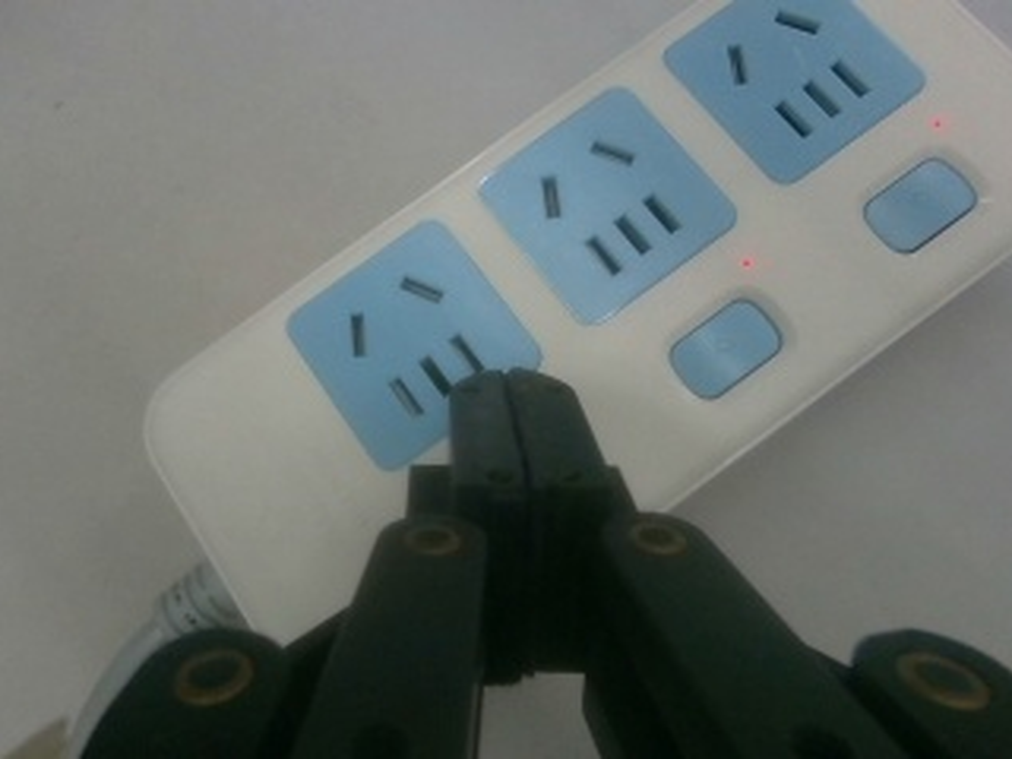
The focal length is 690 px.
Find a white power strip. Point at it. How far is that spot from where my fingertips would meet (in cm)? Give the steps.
Where the fingertips would meet: at (499, 419), depth ≈ 11.2 cm
White power strip: at (738, 213), depth ≈ 11.8 cm
Ahead = object depth - fingertip depth = 11.8 - 11.2 = 0.6 cm
Right of the fingertips ≈ 4.2 cm
Down from the fingertips ≈ -3.5 cm
Total distance = √(ahead² + right² + down²) = √(0.6² + 4.2² + (-3.5)²) = 5.5 cm
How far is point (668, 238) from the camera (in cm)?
11.8
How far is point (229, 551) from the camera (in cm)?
11.6
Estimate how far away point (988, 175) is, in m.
0.116
